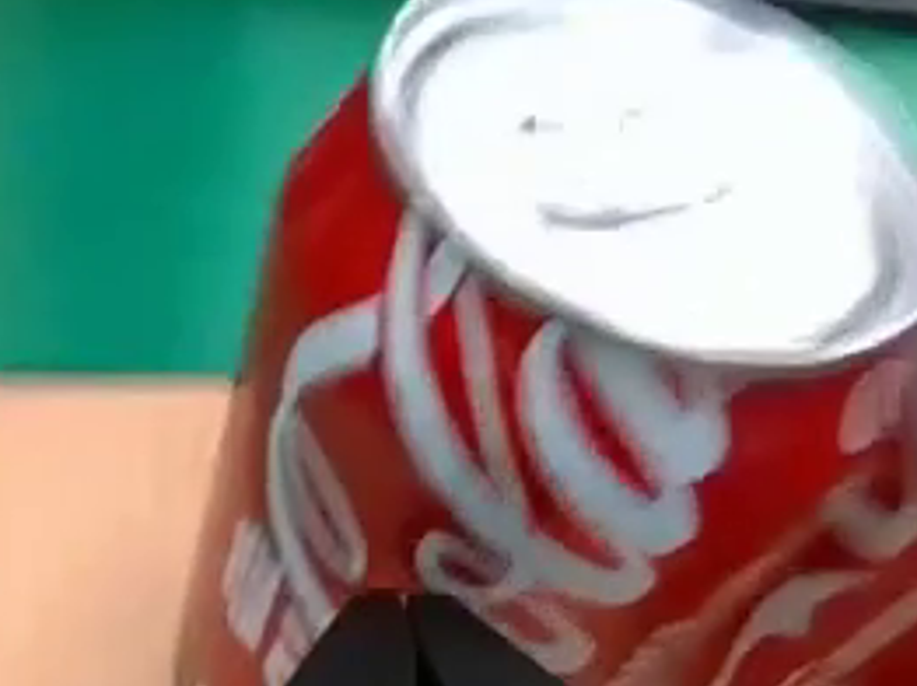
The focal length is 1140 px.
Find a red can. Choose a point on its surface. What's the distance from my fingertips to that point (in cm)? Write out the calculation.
Where the fingertips would meet: at (407, 643), depth ≈ 10.9 cm
Red can: at (589, 302), depth ≈ 10.3 cm
Ahead = object depth - fingertip depth = 10.3 - 10.9 = -0.6 cm
Right of the fingertips ≈ 1.6 cm
Down from the fingertips ≈ -3.2 cm
Total distance = sqrt(ahead^2 + right^2 + down^2) = sqrt((-0.6)^2 + 1.6^2 + (-3.2)^2) = 3.6 cm
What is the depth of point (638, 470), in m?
0.108
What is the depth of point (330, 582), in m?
0.132
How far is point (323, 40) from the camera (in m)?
0.388
